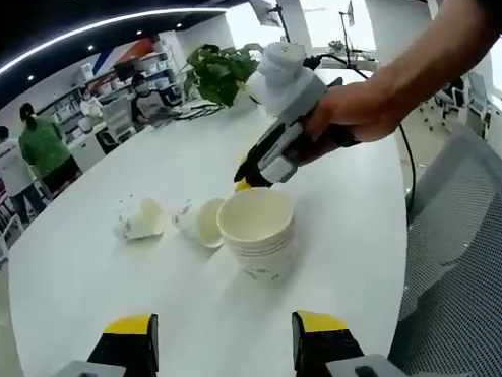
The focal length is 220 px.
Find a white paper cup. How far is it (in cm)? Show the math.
Location: (194, 220)
Edge pixels: (197, 241), (198, 201)
Span in the image = √((198 − 197)² + (241 − 201)²) = 40 px
Real span ≈ 5.8 cm
Depth = focal length × real span / span in the image = 220 × 5.8 / 40 = 31.9 cm
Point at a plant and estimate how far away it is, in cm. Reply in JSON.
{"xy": [220, 73], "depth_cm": 63.5}
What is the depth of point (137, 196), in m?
0.531
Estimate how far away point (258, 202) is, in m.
0.229
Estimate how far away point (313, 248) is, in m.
0.277
